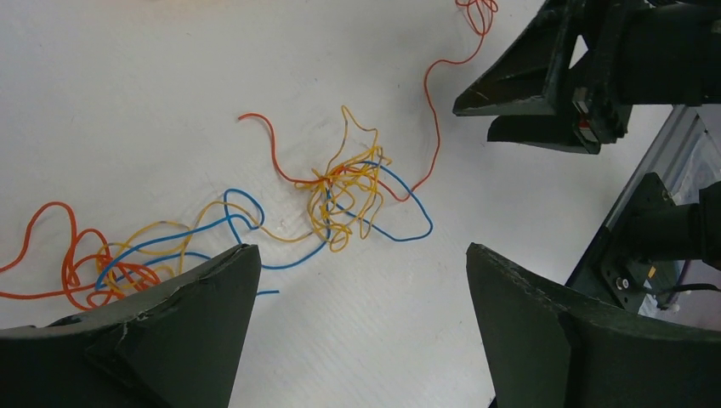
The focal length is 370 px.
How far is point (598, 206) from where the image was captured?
16.59 inches

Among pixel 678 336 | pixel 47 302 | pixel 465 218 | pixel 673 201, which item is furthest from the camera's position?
pixel 673 201

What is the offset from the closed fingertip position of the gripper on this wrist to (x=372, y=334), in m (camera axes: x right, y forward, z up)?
(0.007, 0.121, -0.074)

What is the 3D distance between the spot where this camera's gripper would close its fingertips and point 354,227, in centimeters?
12.9

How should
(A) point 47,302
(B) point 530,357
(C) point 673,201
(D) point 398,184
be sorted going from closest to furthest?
(B) point 530,357 → (A) point 47,302 → (D) point 398,184 → (C) point 673,201

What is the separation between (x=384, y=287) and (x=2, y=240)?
0.23m

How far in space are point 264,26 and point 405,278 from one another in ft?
0.71

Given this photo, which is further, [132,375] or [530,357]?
[530,357]

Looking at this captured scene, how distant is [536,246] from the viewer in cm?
36.5

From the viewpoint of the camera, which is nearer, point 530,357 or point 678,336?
point 678,336

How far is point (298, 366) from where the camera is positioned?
0.796 ft

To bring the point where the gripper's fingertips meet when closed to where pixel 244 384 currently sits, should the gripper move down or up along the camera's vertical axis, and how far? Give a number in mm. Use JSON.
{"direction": "down", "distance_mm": 91}

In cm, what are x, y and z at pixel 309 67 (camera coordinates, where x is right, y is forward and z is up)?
(-4.3, 28.2, 10.7)

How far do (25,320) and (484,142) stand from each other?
1.160 ft

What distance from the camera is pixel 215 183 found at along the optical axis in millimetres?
238

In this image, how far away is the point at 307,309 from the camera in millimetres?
252

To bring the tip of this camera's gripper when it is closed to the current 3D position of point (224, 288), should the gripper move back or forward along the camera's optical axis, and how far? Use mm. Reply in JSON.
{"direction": "back", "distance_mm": 37}

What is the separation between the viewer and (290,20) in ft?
0.92

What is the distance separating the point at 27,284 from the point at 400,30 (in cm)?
31.9

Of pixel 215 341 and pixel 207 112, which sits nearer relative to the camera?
pixel 215 341

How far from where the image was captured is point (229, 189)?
242 mm

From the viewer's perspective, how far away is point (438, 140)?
0.33 m

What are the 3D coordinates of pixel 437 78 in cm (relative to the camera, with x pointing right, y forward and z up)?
(6.6, 34.0, 11.9)

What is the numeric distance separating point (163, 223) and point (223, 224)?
0.03 m

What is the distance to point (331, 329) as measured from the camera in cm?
25.7

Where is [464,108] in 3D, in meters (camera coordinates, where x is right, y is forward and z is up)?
(0.074, 0.276, 0.075)

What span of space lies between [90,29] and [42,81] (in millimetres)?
42
